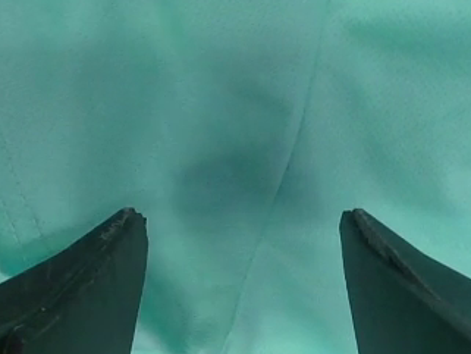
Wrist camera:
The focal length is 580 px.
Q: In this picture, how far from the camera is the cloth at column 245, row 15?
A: Approx. 14.9 cm.
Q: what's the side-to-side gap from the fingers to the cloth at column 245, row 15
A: Right by 0.1 cm.
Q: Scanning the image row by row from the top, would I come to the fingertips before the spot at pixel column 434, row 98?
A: No.
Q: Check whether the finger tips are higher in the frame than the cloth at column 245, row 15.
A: No.
